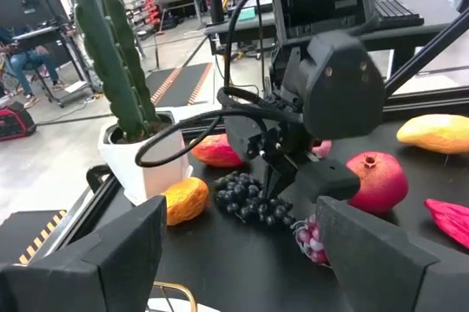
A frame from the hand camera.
Input: Is the gripper currently to the right of the red pomegranate-like fruit at pixel column 377, row 168, so that it must move left? (yes/no)
Output: no
Input: Can you tell me the distance from the gripper's fingers to the red chili? No need to be exact.
Output: 35 cm
Input: Along the approach vector, what's the offset from the TCP to the red pomegranate-like fruit at pixel column 377, row 168? No need to be exact.
Output: 23 cm
